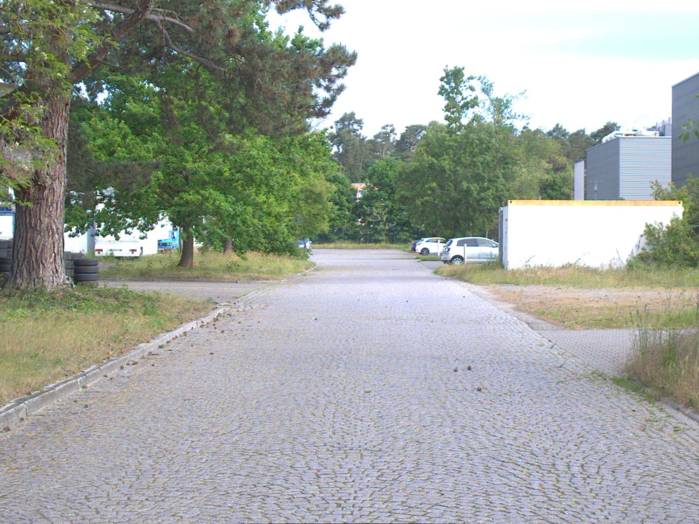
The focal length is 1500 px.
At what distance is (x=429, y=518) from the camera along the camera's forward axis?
848 cm

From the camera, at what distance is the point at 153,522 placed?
8385 millimetres

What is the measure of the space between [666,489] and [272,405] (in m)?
5.14

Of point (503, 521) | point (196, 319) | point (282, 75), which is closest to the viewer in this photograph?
point (503, 521)

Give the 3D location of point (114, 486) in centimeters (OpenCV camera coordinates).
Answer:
(-152, 144, 969)

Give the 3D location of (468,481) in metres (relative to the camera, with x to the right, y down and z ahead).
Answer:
(0.78, 1.44, 9.85)

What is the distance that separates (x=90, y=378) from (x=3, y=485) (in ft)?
20.9

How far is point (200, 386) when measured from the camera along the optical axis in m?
16.2

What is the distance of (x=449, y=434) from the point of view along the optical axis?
12.1 m

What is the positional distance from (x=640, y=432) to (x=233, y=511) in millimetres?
5122

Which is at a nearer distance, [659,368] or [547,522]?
[547,522]

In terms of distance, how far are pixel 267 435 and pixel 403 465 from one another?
5.98 feet

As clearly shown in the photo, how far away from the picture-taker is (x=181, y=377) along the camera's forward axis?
56.6 ft

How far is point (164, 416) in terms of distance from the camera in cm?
1342

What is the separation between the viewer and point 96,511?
8.75 metres

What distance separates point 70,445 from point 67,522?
3454mm

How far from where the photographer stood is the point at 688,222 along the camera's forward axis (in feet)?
169

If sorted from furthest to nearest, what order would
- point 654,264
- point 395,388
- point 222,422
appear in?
point 654,264
point 395,388
point 222,422

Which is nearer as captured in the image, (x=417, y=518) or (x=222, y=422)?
(x=417, y=518)

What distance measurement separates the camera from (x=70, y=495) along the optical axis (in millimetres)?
9482

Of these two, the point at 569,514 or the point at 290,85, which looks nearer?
the point at 569,514

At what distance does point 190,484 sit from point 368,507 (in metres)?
1.56

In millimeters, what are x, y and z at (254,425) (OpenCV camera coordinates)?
(-807, 1382, 12713)
